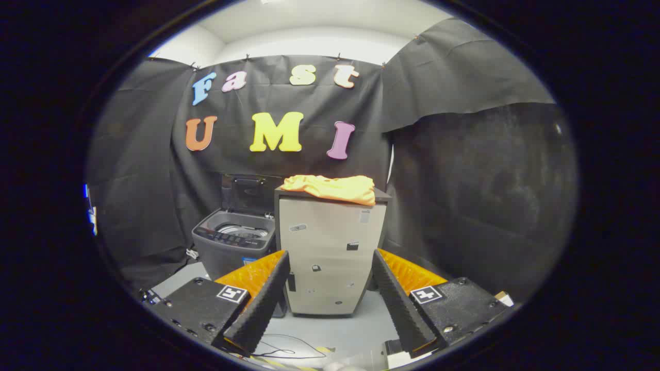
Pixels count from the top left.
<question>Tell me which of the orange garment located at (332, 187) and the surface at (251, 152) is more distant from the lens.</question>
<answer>The surface at (251, 152) is farther.</answer>
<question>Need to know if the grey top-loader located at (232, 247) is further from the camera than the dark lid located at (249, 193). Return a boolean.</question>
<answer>false</answer>
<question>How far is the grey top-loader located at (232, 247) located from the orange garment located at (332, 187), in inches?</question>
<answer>roughly 18.7 in</answer>
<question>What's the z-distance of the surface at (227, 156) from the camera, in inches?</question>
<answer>Roughly 39.6 in from the viewpoint.</answer>
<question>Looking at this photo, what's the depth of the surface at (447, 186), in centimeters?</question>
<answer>Approximately 59.7 cm.</answer>
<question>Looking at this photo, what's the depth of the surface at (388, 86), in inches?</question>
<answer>35.6 in from the camera.</answer>
